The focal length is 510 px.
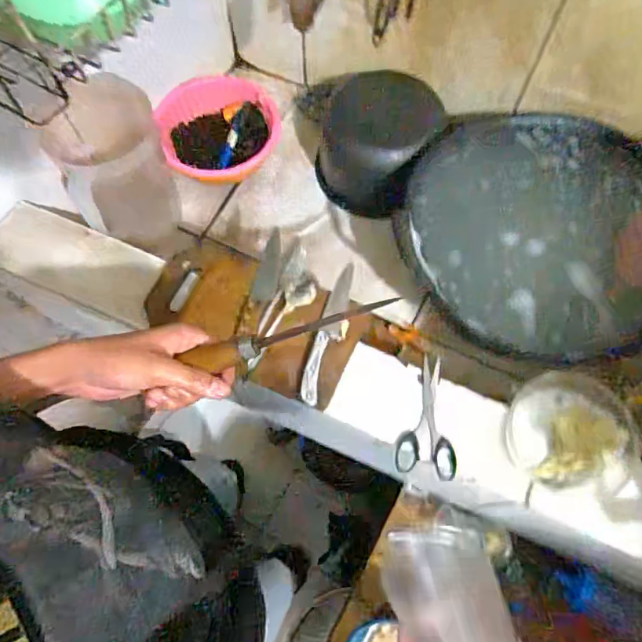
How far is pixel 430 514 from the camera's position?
0.81 m

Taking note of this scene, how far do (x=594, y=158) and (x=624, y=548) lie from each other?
0.54 m

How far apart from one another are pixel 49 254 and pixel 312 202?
0.44 m

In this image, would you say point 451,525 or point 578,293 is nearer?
point 578,293

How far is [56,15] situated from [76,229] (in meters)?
0.31

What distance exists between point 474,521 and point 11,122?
86.5 cm

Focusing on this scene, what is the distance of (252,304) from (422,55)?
0.58 meters

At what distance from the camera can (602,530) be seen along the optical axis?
0.57m

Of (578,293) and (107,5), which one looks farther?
(578,293)

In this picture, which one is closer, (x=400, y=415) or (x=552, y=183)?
(x=400, y=415)

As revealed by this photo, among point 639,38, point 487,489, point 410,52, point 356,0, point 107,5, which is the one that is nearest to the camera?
point 107,5

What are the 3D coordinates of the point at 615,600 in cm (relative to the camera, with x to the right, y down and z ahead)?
(42.9, 40.7, 73.9)

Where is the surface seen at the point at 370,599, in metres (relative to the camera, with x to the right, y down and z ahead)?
(0.075, 0.423, 0.771)

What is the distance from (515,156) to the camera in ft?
2.60

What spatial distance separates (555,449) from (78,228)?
0.70 meters

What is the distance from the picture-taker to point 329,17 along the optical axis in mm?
874

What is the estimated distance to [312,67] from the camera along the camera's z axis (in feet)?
3.29

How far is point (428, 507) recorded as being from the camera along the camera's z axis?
0.81 metres

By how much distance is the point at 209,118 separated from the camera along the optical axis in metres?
0.96

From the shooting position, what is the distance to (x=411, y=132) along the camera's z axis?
85.8 centimetres

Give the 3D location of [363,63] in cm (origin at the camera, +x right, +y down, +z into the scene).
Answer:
(8.1, -48.7, 96.0)

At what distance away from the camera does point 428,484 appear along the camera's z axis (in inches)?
31.51

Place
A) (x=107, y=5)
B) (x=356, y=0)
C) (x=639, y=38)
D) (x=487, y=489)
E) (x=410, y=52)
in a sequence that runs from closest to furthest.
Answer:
(x=107, y=5), (x=487, y=489), (x=639, y=38), (x=356, y=0), (x=410, y=52)
